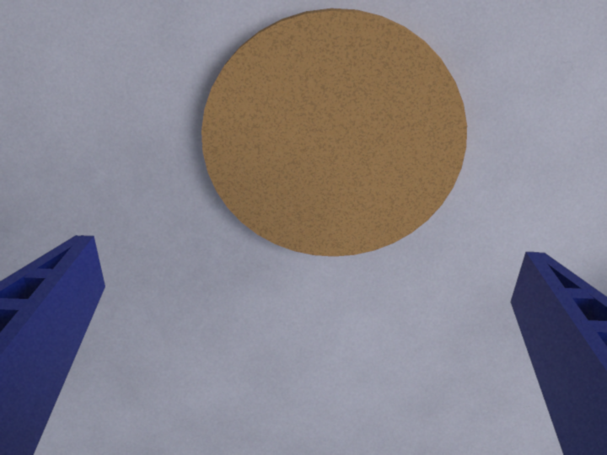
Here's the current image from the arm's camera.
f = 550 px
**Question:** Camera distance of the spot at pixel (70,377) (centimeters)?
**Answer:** 26.2 centimeters

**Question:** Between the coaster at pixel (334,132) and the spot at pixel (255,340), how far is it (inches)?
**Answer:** 4.2 inches

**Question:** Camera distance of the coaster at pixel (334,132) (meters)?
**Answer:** 0.184 meters

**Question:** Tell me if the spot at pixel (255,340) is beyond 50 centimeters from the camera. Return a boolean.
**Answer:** False

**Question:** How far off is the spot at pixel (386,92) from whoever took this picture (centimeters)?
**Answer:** 17.6 centimeters

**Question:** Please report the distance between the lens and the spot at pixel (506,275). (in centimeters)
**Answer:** 21.8 centimeters

